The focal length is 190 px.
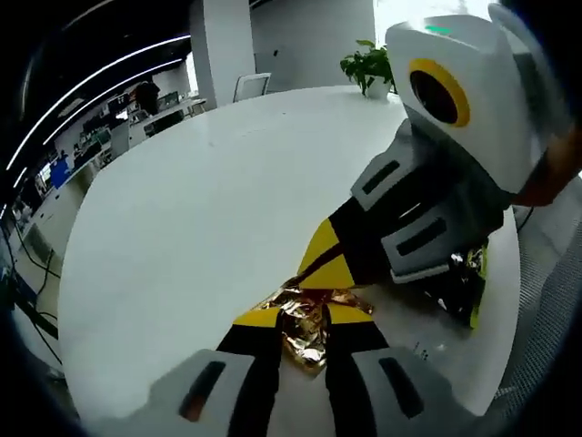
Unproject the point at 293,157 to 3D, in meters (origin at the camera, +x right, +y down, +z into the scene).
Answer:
(-0.003, -0.096, 0.293)

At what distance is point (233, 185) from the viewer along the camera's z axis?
24.9 centimetres

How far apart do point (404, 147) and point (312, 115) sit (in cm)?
46.8

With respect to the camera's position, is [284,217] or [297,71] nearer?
[284,217]

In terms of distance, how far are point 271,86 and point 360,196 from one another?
3739 mm

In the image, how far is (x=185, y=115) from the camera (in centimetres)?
250.8

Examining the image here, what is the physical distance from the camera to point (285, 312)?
0.120m

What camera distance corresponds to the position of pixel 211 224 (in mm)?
197

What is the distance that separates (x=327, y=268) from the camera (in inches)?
4.45

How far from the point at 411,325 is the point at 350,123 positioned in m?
0.444

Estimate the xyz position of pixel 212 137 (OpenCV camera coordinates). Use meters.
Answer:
(-0.212, -0.206, 0.428)

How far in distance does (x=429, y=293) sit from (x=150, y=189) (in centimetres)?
41.8

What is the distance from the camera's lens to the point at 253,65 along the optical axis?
2.201 metres

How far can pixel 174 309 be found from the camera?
126 millimetres

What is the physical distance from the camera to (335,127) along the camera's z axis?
394mm

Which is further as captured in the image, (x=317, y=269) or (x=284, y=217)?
(x=284, y=217)

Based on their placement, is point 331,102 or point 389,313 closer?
point 389,313
